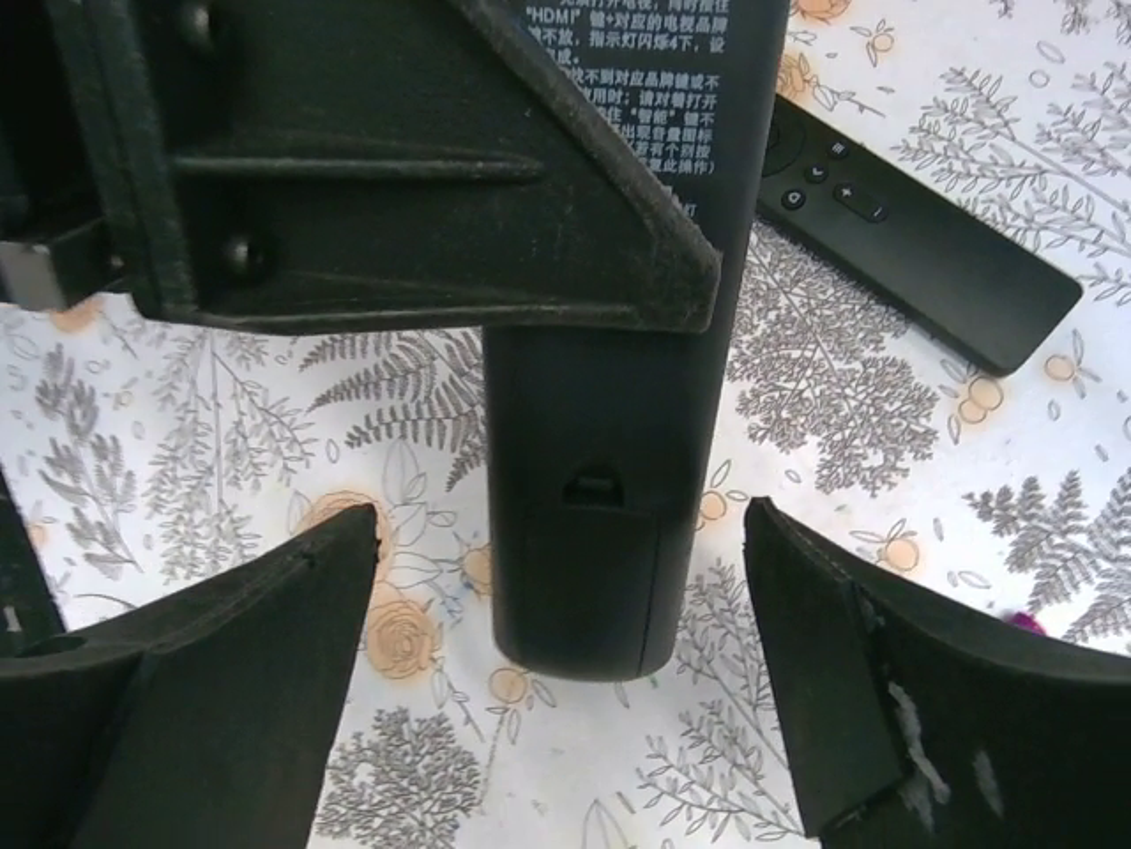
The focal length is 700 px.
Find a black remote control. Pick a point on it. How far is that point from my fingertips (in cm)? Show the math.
Where the fingertips would meet: pixel (559, 521), depth ~ 14.9 cm
Black remote control: pixel (979, 292), depth ~ 21.9 cm
Forward = object depth - fingertip depth = 21.9 - 14.9 = 7.0 cm
Right of the fingertips ~ 13.3 cm
Down from the fingertips ~ -6.3 cm
Distance = sqrt(forward**2 + right**2 + down**2) = sqrt(7.0**2 + 13.3**2 + (-6.3)**2) = 16.3 cm
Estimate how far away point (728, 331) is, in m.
0.124
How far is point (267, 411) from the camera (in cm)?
27.4
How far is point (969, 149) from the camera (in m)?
0.243
